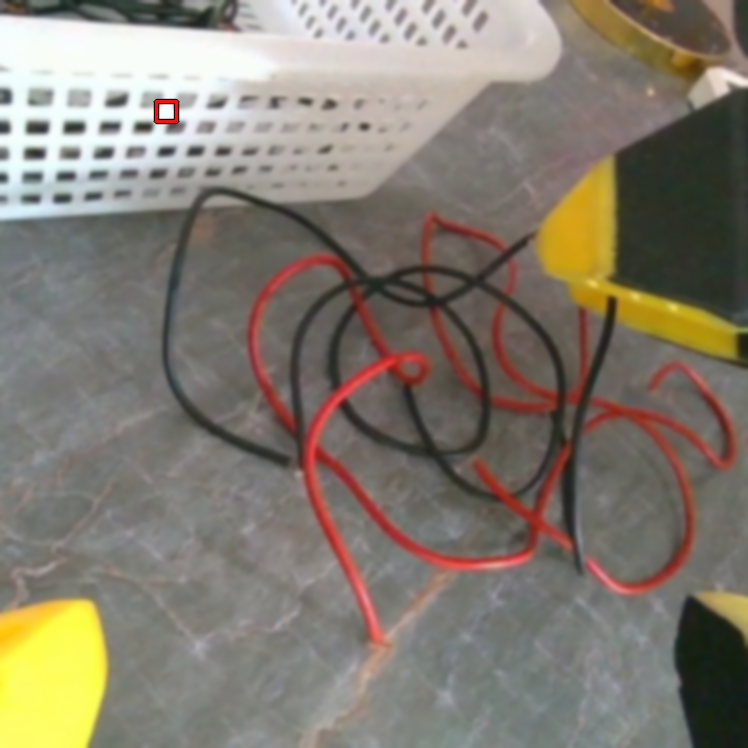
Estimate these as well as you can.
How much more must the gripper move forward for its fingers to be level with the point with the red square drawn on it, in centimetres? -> Still 16.3 centimeters.
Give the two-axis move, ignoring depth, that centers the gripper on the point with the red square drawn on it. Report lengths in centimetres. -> Move the gripper 6.8 centimeters left and 4.7 centimeters up.
